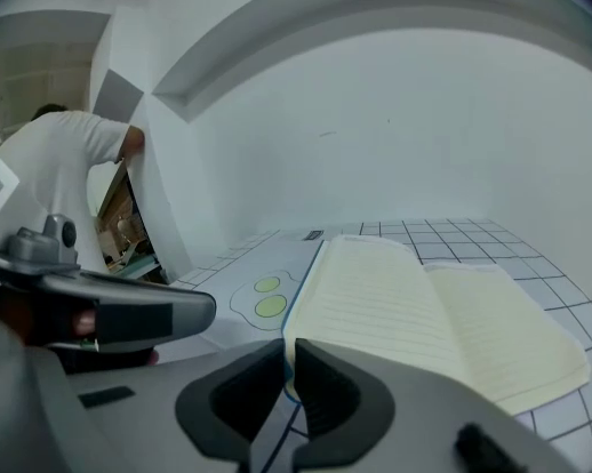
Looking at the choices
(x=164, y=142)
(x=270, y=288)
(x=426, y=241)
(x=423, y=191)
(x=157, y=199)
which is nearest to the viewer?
(x=270, y=288)

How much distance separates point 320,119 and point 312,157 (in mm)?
116

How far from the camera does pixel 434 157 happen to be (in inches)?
15.00

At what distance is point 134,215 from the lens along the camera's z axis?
879 mm

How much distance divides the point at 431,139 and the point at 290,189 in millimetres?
444

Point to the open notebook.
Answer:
(434, 305)

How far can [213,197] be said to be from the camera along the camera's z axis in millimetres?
739

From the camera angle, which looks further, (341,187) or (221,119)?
(221,119)

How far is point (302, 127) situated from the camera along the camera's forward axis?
0.497 metres

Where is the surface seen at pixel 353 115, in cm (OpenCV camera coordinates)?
(16.3, -34.2, 43.2)

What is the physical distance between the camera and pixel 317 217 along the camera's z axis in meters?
0.579

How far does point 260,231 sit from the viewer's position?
69.6 cm

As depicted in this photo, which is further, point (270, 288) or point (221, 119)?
point (221, 119)

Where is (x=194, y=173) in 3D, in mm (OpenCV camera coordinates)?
(-443, -291, 682)

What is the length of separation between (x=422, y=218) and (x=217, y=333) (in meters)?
0.565

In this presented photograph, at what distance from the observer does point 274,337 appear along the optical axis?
6.60 inches

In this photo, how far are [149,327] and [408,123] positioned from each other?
602mm

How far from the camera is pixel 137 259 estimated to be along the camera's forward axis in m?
0.840
